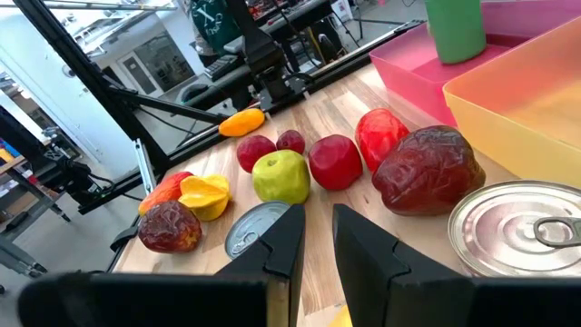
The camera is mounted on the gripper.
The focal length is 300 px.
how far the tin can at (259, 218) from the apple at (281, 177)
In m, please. 0.055m.
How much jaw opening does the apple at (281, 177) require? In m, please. 0.071m.
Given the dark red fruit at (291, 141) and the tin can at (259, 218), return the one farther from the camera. The dark red fruit.
